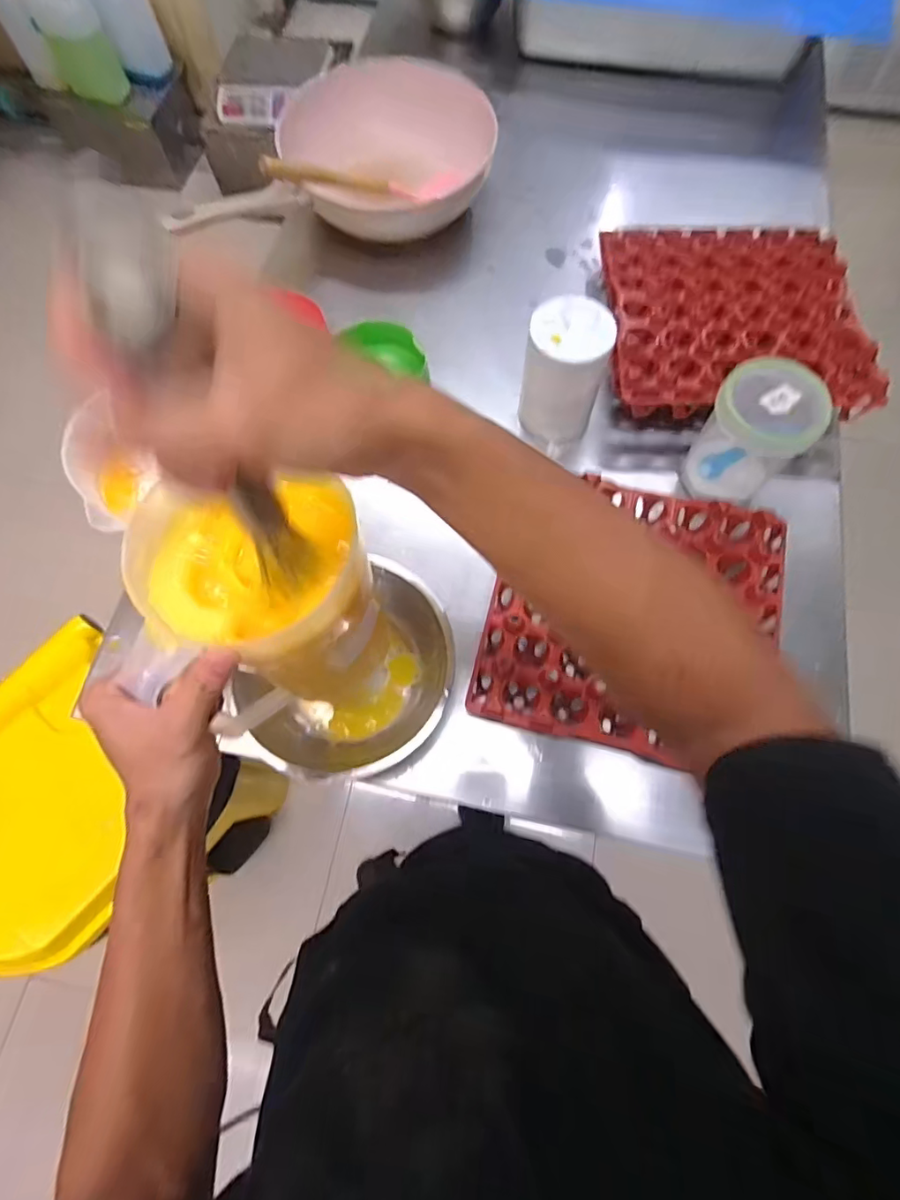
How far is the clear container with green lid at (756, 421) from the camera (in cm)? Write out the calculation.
Edges: (793, 360), (724, 502)
Physical size ≈ 17.0 cm
Size in the image = √((793 - 724)² + (502 - 360)²) = 158 px
Focal length ≈ 550 px
Depth = focal length · physical size / size in the image = 550 · 17.0 / 158 = 59.2 cm
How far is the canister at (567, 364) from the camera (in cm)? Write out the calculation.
Edges: (574, 294), (552, 453)
Physical size ≈ 18.4 cm
Size in the image = √((574 - 552)² + (453 - 294)²) = 161 px
Depth = focal length · physical size / size in the image = 550 · 18.4 / 161 = 62.9 cm
